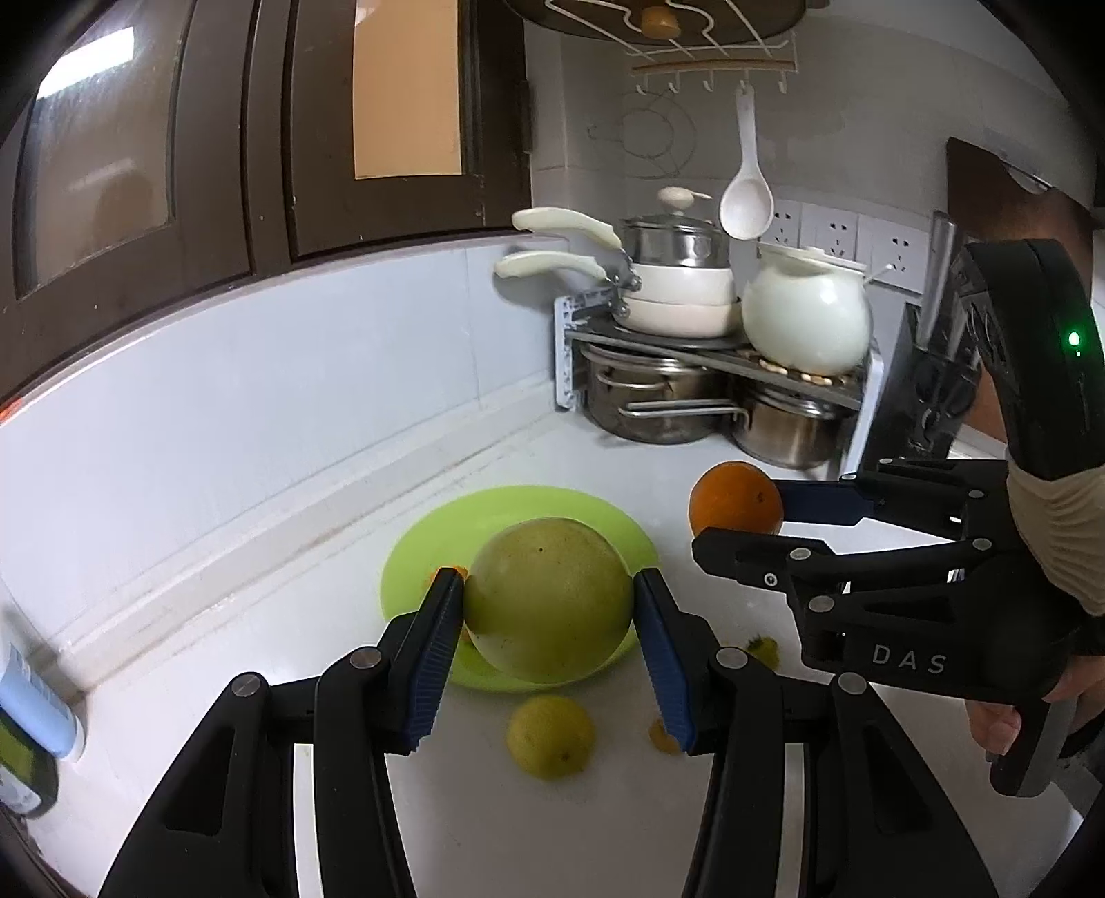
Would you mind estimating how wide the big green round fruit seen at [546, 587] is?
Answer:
Roughly 46mm.
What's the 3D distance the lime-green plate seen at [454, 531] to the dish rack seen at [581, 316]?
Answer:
Roughly 343mm.
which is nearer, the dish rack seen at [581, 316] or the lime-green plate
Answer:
The lime-green plate.
